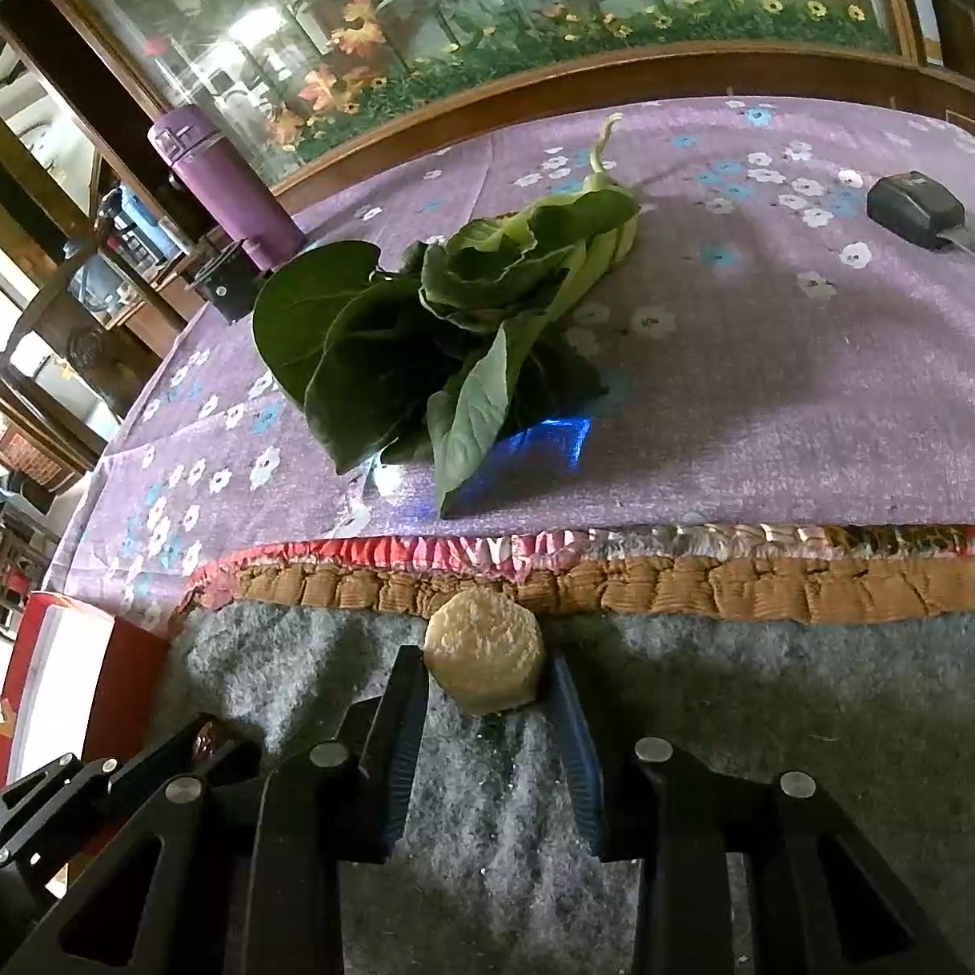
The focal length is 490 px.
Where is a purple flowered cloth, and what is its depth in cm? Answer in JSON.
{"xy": [796, 364], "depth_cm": 14.0}
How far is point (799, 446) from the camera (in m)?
0.125
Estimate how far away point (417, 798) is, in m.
0.121
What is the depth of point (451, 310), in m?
0.127
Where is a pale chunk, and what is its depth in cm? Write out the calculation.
Pixel: (484, 649)
Edge pixels: (471, 588), (495, 710)
Size in pixels = √((495 - 471)² + (710 - 588)²) = 124 px
Real size ≈ 3.2 cm
Depth = focal length × real size / size in pixels = 490 × 3.2 / 124 = 12.6 cm
